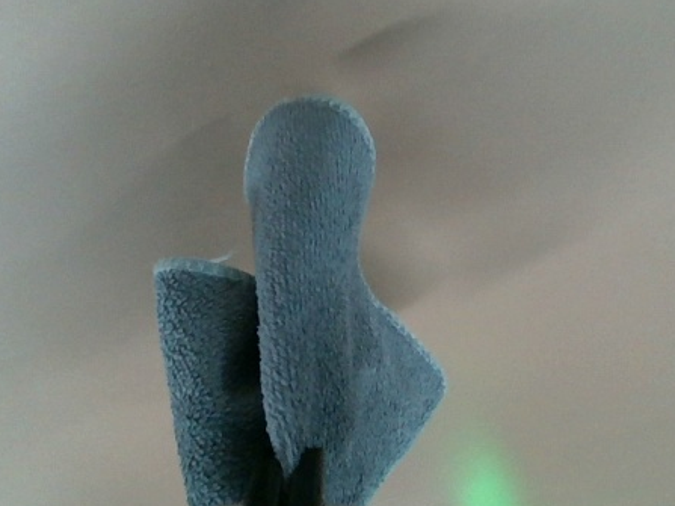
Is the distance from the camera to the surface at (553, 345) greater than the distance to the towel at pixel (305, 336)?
Yes
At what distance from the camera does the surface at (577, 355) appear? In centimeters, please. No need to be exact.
40 cm
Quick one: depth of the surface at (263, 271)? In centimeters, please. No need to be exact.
17 cm
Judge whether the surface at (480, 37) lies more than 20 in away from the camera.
No
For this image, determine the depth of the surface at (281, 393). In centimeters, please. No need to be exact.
15 cm
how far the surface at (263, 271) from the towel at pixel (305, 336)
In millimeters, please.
23 mm
